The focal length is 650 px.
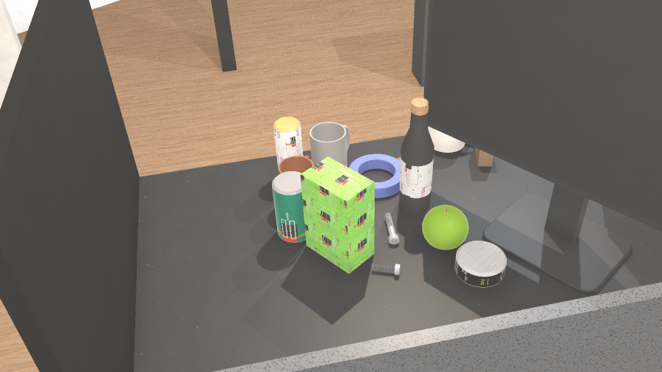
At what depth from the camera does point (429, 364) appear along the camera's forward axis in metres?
0.738

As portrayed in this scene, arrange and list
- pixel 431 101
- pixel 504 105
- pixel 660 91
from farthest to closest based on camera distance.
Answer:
1. pixel 431 101
2. pixel 504 105
3. pixel 660 91

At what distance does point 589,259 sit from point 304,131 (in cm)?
171.0

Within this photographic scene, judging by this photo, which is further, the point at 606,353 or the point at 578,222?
the point at 578,222

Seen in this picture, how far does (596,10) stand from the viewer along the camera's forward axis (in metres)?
0.907

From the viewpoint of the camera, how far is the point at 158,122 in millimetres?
2792

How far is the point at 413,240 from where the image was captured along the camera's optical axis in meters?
1.191

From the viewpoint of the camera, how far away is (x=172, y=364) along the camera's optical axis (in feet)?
3.276

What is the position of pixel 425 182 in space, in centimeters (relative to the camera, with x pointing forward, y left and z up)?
(120.3, -17.5, 0.6)

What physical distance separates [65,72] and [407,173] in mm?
603

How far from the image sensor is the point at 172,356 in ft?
3.315

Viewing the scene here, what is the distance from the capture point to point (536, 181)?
4.295ft

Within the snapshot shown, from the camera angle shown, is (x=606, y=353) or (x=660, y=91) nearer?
(x=606, y=353)

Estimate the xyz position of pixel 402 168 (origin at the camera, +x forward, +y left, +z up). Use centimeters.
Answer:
(120.0, -13.1, 3.2)

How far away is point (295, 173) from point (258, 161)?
257 millimetres

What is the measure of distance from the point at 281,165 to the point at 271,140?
1.433 metres

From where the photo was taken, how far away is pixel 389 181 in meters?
1.288
